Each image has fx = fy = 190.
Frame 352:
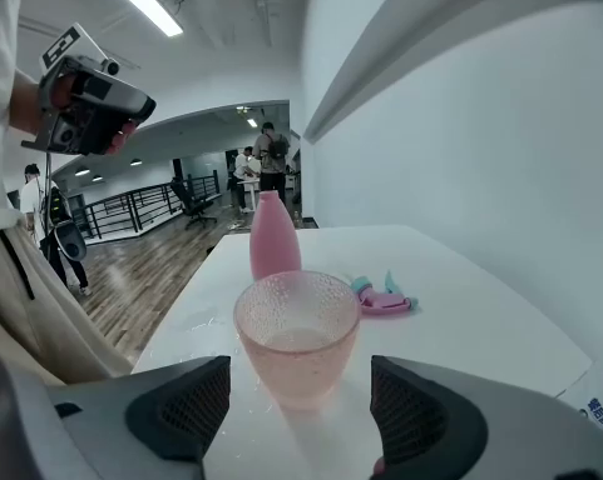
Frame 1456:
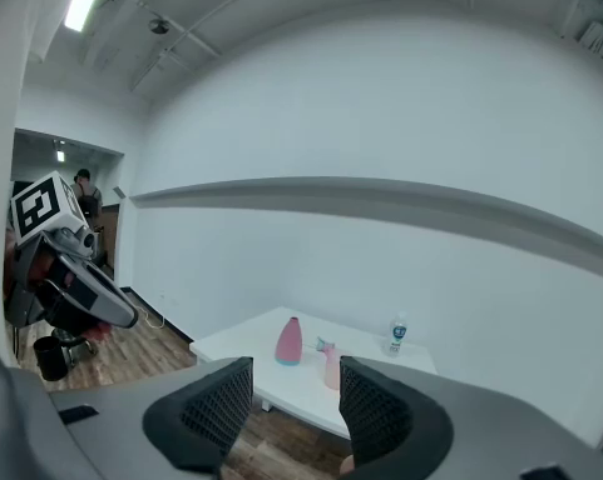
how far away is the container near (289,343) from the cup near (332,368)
~15.4 cm
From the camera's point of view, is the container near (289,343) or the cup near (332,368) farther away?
the container
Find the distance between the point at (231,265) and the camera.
~135.8 cm
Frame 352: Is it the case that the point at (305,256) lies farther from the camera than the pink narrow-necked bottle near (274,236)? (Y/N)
Y
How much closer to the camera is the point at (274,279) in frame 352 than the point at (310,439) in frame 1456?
65.0 cm
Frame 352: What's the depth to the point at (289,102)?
~295.4 cm
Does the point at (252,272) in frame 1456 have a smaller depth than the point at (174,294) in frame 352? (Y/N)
Y
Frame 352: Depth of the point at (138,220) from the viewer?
~346.2 cm
